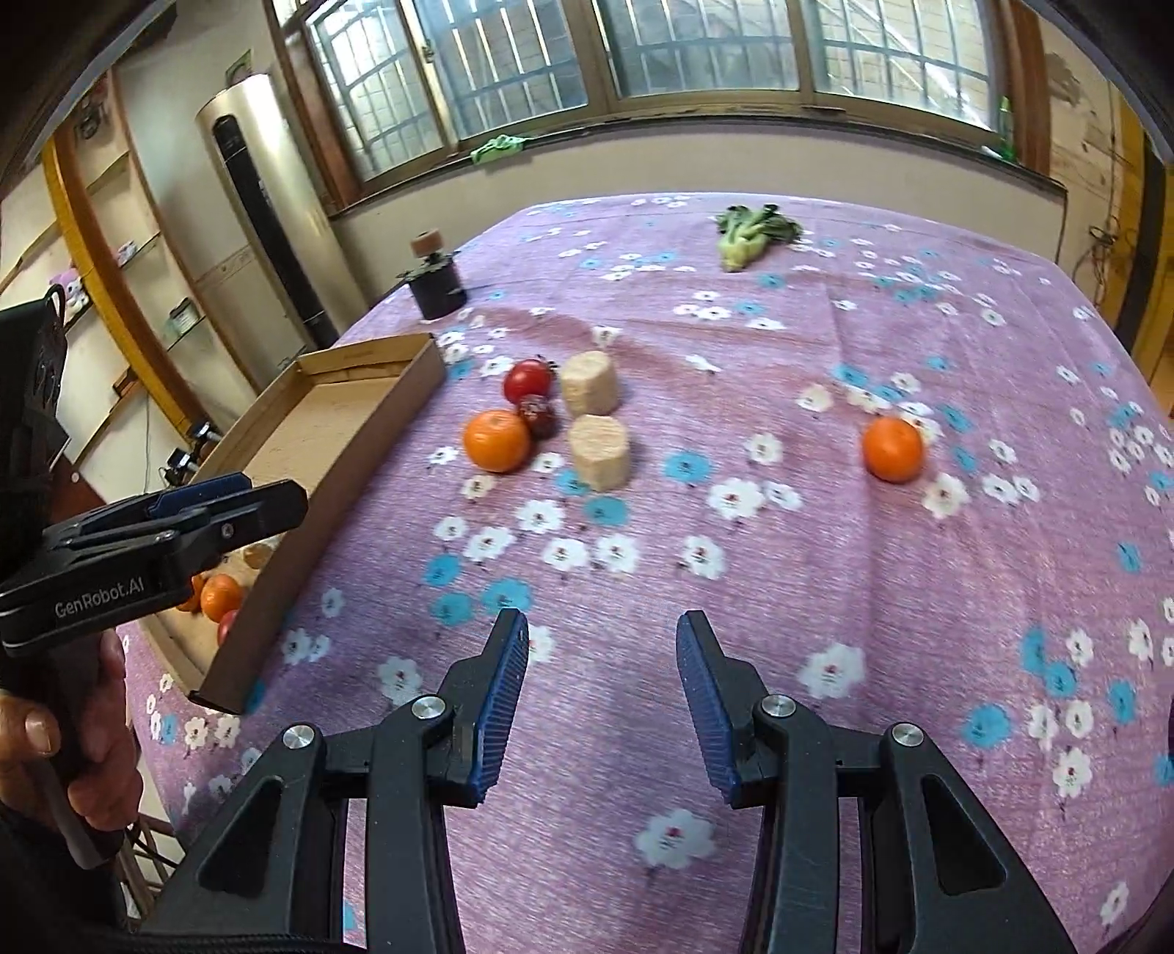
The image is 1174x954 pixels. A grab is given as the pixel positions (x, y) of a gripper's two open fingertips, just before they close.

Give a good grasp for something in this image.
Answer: [[557, 469], [650, 451]]

